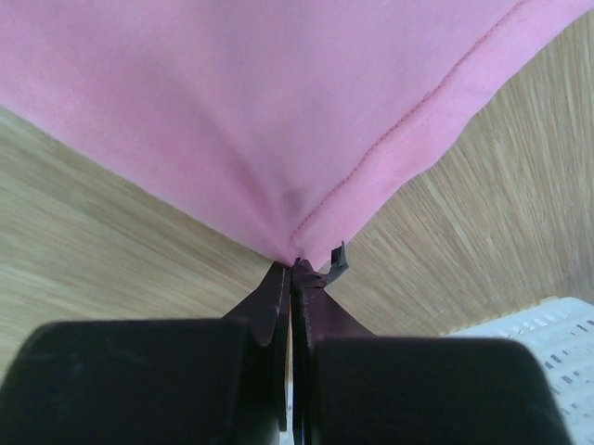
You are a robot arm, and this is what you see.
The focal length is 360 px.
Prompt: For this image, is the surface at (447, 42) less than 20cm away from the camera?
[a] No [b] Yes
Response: b

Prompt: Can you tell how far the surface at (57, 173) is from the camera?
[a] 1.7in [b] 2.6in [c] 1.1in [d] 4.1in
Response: d

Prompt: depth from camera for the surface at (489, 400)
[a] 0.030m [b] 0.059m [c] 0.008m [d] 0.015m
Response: a

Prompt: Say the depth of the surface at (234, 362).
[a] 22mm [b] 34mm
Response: b

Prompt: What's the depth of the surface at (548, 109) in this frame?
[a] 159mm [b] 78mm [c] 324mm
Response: a

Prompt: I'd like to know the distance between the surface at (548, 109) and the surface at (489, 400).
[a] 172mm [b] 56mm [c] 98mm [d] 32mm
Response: a

